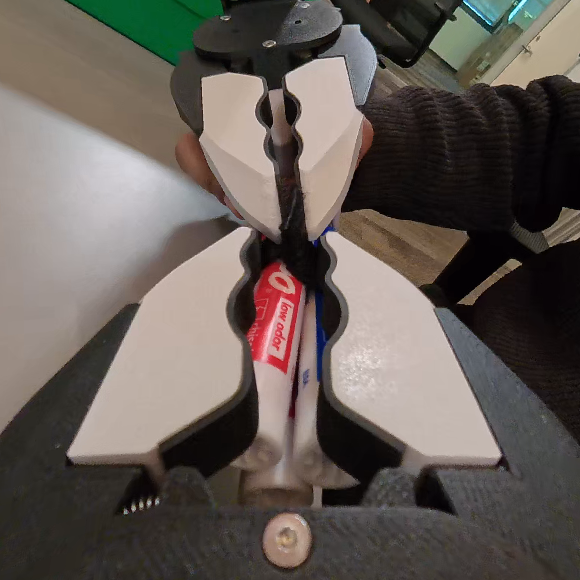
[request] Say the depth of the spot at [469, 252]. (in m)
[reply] 0.474
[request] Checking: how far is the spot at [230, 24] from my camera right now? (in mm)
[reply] 191
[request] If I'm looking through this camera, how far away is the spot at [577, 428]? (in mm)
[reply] 253
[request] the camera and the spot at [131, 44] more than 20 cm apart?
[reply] yes
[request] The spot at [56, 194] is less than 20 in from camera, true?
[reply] yes
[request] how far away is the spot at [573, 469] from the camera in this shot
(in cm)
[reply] 6.4
